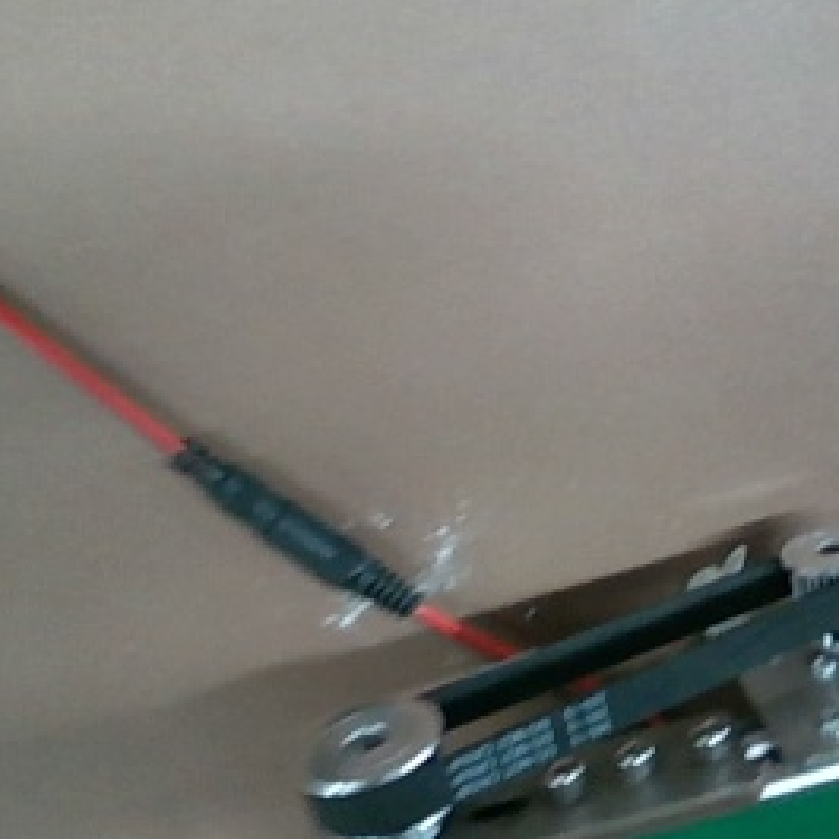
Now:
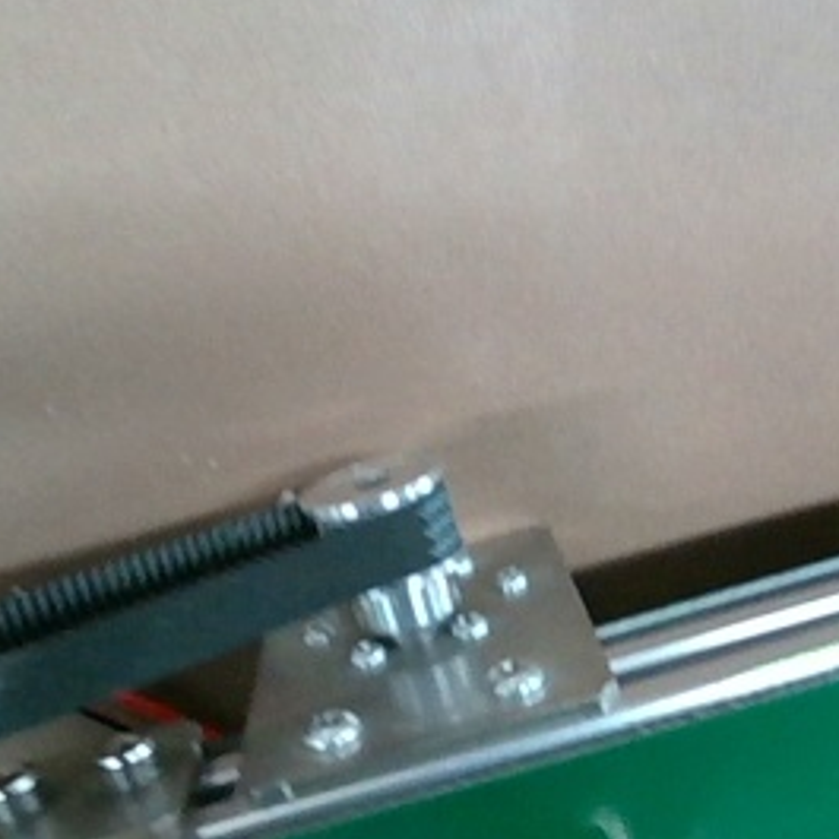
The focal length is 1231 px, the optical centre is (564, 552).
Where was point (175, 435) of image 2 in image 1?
[655, 502]
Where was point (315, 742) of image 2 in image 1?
[827, 729]
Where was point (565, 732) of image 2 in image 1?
out of view
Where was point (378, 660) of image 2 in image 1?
[830, 670]
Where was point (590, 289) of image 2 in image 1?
out of view
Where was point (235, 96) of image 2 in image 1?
[731, 271]
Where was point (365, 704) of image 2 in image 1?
out of view
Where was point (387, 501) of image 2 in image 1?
out of view
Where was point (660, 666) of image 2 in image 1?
out of view
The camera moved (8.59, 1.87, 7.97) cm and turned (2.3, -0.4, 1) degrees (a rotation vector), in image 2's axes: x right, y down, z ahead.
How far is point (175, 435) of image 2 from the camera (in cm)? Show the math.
Match in image 1: (655, 502)
Lens distortion: small
Corrected for the turn = (655, 502) rotated by (-2.3, 0.4, -1) degrees = (663, 550)
Parallax in x = 663 − 175 = 488 px
Pixels from centre = 663 − 564 = 99 px
Depth = (focal length × move right − pixels from centre × move ahead) / parallax = (1231 × 8.59 − 99 × 7.97) / 488 = (10574.29 − 789.03) / 488 = 9785.26 / 488 = 20.1 cm
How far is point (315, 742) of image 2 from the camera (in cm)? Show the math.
Match in image 1: (827, 729)
Lens distortion: small
Corrected for the turn = (827, 729) rotated by (-2.3, 0.4, -1) degrees = (841, 775)
Parallax in x = 841 − 315 = 526 px
Pixels from centre = 841 − 564 = 277 px
Depth = (focal length × move right − pixels from centre × move ahead) / parallax = (1231 × 8.59 − 277 × 7.97) / 526 = (10574.29 − 2207.69) / 526 = 8366.6 / 526 = 15.9 cm
